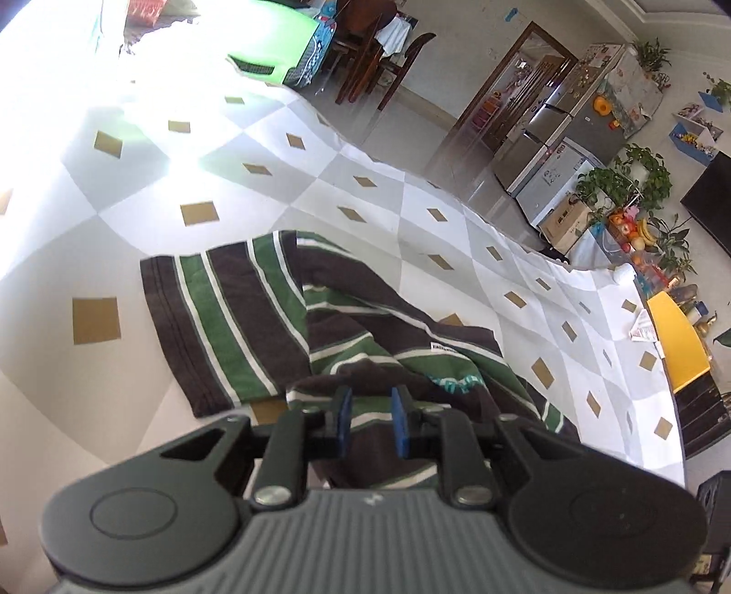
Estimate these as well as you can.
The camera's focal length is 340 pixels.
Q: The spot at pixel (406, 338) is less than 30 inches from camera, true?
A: Yes.
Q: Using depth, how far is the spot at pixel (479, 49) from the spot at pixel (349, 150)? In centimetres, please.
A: 414.1 centimetres.
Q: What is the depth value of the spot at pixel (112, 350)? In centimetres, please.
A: 20.2 centimetres.
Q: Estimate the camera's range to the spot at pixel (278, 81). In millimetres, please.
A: 713 millimetres.
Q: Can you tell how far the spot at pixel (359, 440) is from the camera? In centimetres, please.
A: 23.7 centimetres.
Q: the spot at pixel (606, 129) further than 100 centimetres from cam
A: Yes.
